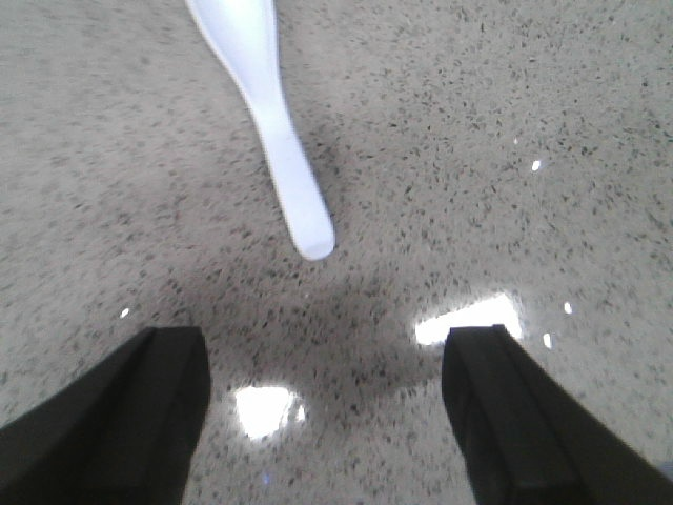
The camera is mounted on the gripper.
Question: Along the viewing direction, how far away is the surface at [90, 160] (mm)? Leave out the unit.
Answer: 238

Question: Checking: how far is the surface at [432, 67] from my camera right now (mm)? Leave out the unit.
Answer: 238

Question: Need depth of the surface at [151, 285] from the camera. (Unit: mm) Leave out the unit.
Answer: 230

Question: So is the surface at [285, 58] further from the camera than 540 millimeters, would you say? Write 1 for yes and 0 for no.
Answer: 0

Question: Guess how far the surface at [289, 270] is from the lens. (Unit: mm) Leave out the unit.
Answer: 229

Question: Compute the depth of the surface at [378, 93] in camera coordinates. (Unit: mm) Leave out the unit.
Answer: 238

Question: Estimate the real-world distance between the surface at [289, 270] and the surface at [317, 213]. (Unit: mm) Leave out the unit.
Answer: 30

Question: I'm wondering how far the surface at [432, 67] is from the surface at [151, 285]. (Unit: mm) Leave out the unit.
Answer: 160

